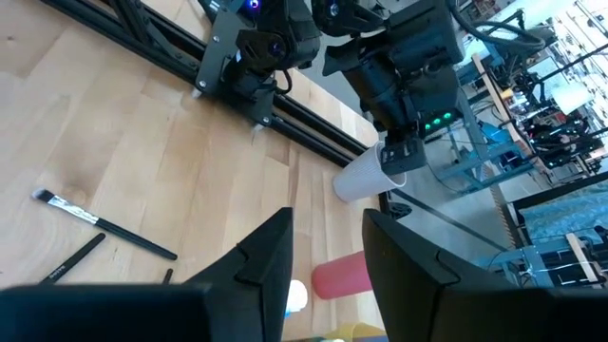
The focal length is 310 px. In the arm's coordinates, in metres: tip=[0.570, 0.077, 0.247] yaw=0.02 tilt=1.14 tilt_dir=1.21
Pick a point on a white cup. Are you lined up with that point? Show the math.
White cup: pixel (366, 176)
Where the gripper would land if it went straight down: (126, 325)
Offset right in the image ~ 0.271 m
Offset up in the image ~ 0.245 m
Image right, in the arm's axes = (cos(yaw), sin(yaw)) = (cos(0.02), sin(0.02)) = (1.000, 0.020)
Image up, in the arm's axes = (-sin(yaw), cos(yaw)) = (-0.020, 1.000)
Move = offset right * image right + offset up * image up = 0.271 * (1.000, 0.020) + 0.245 * (-0.020, 1.000) = (0.266, 0.250) m
Target = tip + move = (0.570, 0.077) + (0.266, 0.250) = (0.836, 0.327) m
Distance to move = sqrt(0.266**2 + 0.250**2) = 0.365 m
Lined up (within 0.02 m)? 0.365 >= 0.02, so no
